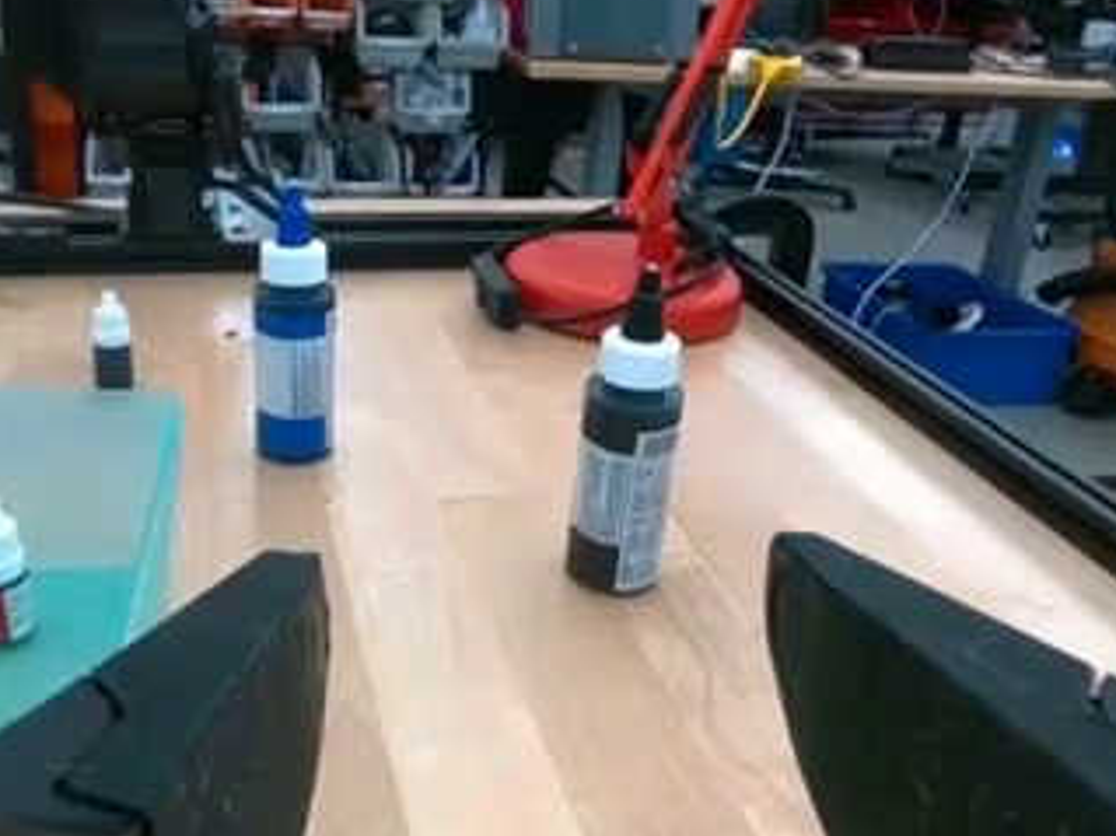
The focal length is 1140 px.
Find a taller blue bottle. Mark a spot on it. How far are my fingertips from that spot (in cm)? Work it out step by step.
Where the fingertips would meet: pixel (554, 580), depth ~ 10.9 cm
Taller blue bottle: pixel (292, 323), depth ~ 45.6 cm
Forward = object depth - fingertip depth = 45.6 - 10.9 = 34.7 cm
Right of the fingertips ~ -7.2 cm
Down from the fingertips ~ -4.4 cm
Straight-line distance = sqrt(forward**2 + right**2 + down**2) = sqrt(34.7**2 + (-7.2)**2 + (-4.4)**2) = 35.7 cm
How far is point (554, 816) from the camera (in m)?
0.304
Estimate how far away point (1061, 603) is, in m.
0.411
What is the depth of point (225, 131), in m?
0.711
